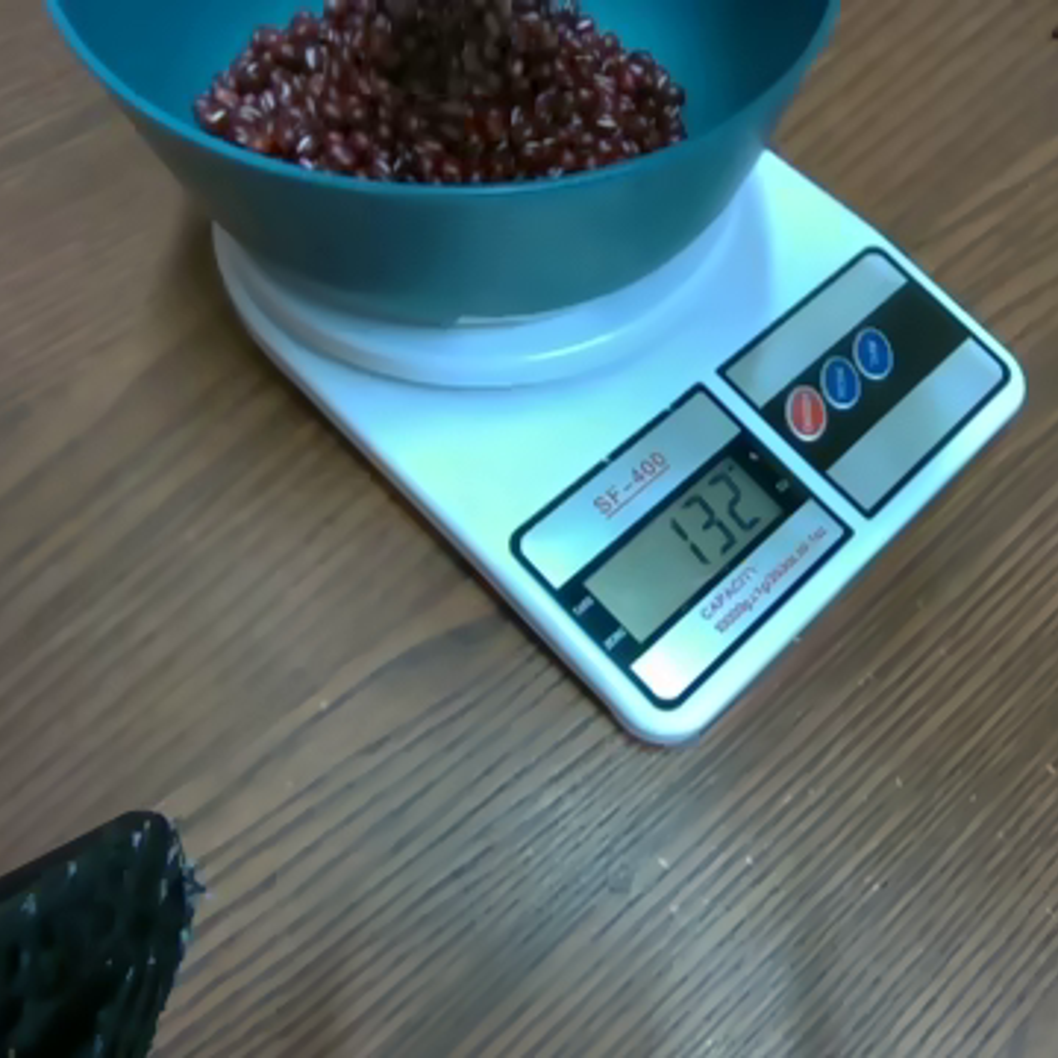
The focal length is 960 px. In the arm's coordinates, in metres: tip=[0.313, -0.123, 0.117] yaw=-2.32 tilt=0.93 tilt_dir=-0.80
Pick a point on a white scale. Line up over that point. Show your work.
White scale: at (674, 445)
Where the gripper would land: (610, 951)
Offset right in the picture ≈ 0.011 m
Offset up in the picture ≈ 0.116 m
Picture right, in the arm's axes = (cos(yaw), sin(yaw)) = (cos(-2.32), sin(-2.32)) = (-0.681, -0.732)
Picture up, in the arm's axes = (-sin(yaw), cos(yaw)) = (0.732, -0.681)
Move = offset right × picture right + offset up × picture up = 0.011 × (-0.681, -0.732) + 0.116 × (0.732, -0.681) = (0.077, -0.087) m
Goal = tip + move = (0.313, -0.123) + (0.077, -0.087) = (0.390, -0.210) m
Distance to move = √(0.077² + (-0.087)²) = 0.116 m
Already lined up (within 0.02 m)? 0.116 ≥ 0.02, so no
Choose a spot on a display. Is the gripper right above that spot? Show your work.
Display: at (715, 518)
Where the gripper would land: (610, 951)
Offset right in the picture ≈ 0.022 m
Offset up in the picture ≈ 0.097 m
Picture right, in the arm's axes = (cos(yaw), sin(yaw)) = (cos(-2.32), sin(-2.32)) = (-0.681, -0.732)
Picture up, in the arm's axes = (-sin(yaw), cos(yaw)) = (0.732, -0.681)
Move = offset right × picture right + offset up × picture up = 0.022 × (-0.681, -0.732) + 0.097 × (0.732, -0.681) = (0.056, -0.082) m
Goal = tip + move = (0.313, -0.123) + (0.056, -0.082) = (0.369, -0.205) m
Distance to move = √(0.056² + (-0.082)²) = 0.099 m
Lined up (within 0.02 m)? 0.099 ≥ 0.02, so no
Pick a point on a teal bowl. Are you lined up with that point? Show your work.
Teal bowl: at (433, 254)
Where the gripper would land: (610, 951)
Offset right in the picture ≈ -0.040 m
Offset up in the picture ≈ 0.117 m
Picture right, in the arm's axes = (cos(yaw), sin(yaw)) = (cos(-2.32), sin(-2.32)) = (-0.681, -0.732)
Picture up, in the arm's axes = (-sin(yaw), cos(yaw)) = (0.732, -0.681)
Move = offset right × picture right + offset up × picture up = -0.040 × (-0.681, -0.732) + 0.117 × (0.732, -0.681) = (0.113, -0.050) m
Goal = tip + move = (0.313, -0.123) + (0.113, -0.050) = (0.426, -0.173) m
Distance to move = √(0.113² + (-0.050)²) = 0.124 m
Lined up (within 0.02 m)? 0.124 ≥ 0.02, so no
